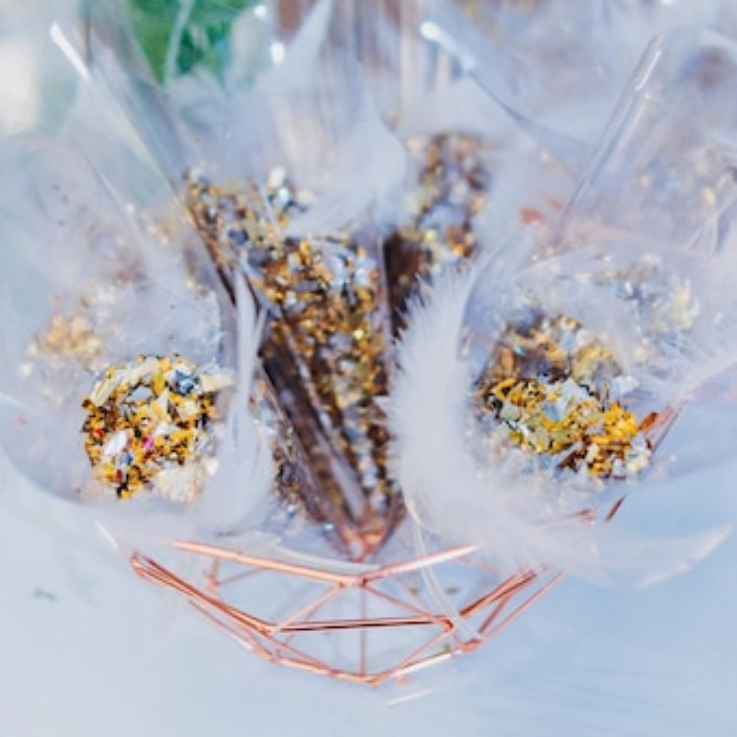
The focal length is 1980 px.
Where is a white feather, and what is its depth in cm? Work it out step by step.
Location: (494, 479)
Edge pixels: (398, 375), (642, 583)
Apparent size = √((642 − 398)² + (583 − 375)²) = 321 px
Physical size ≈ 10.8 cm
Depth = focal length × physical size ÷ apparent size = 1980 × 10.8 ÷ 321 = 66.6 cm
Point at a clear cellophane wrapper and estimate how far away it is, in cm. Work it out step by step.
Location: (292, 238)
Edge pixels: (235, 25), (375, 551)
Apparent size = √((375 − 235)² + (551 − 25)²) = 544 px
Physical size ≈ 21.3 cm
Depth = focal length × physical size ÷ apparent size = 1980 × 21.3 ÷ 544 = 77.5 cm
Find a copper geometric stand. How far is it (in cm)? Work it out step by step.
Location: (348, 607)
Edge pixels: (131, 564), (522, 611)
Apparent size = √((522 − 131)² + (611 − 564)²) = 394 px
Physical size ≈ 14.6 cm
Depth = focal length × physical size ÷ apparent size = 1980 × 14.6 ÷ 394 = 73.4 cm
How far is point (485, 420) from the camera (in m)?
0.685
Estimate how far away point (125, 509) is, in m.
0.677
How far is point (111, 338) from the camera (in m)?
0.718
